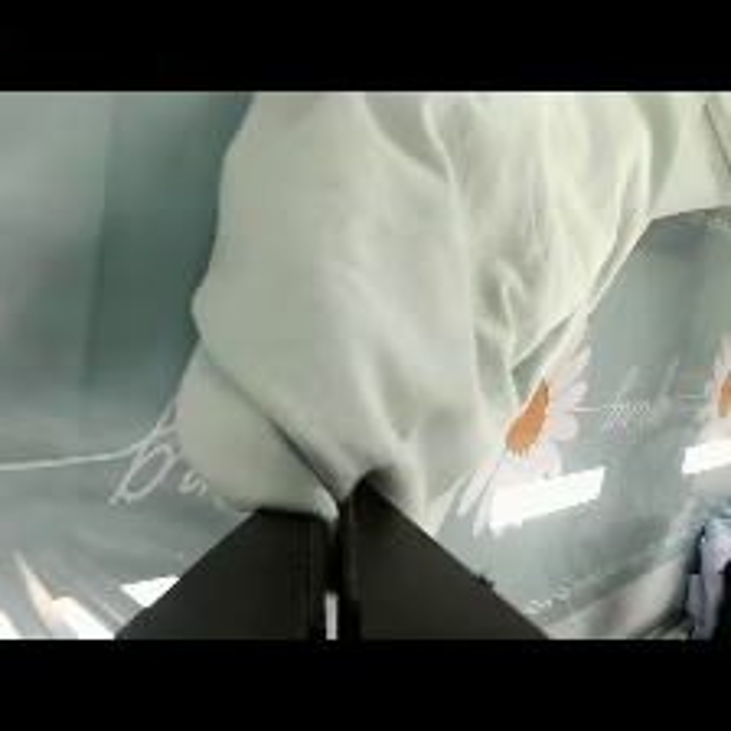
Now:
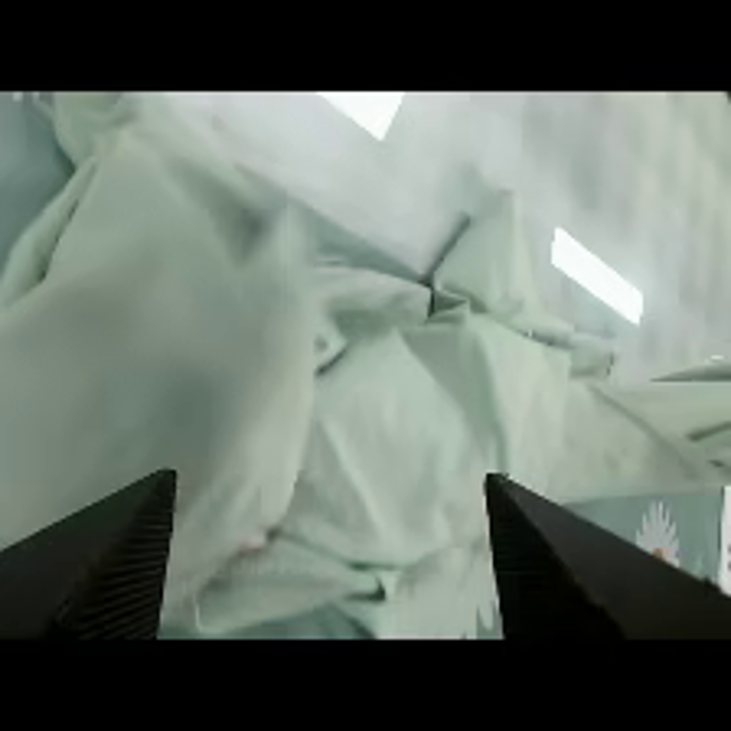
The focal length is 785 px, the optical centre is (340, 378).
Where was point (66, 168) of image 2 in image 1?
out of view
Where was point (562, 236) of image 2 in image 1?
out of view
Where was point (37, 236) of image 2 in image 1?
out of view
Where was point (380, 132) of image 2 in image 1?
out of view
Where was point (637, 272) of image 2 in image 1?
out of view
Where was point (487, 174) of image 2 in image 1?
out of view
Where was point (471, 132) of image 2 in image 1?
out of view
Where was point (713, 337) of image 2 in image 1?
out of view
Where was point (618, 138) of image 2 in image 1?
out of view
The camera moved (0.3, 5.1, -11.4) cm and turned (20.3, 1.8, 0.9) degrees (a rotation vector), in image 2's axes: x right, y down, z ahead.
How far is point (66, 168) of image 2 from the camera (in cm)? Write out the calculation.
Match in image 1: out of view, so can't triangulate
Depth by eye ≈ 26.8 cm
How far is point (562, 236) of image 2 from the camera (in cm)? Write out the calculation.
Match in image 1: out of view, so can't triangulate
Depth by eye ≈ 55.2 cm
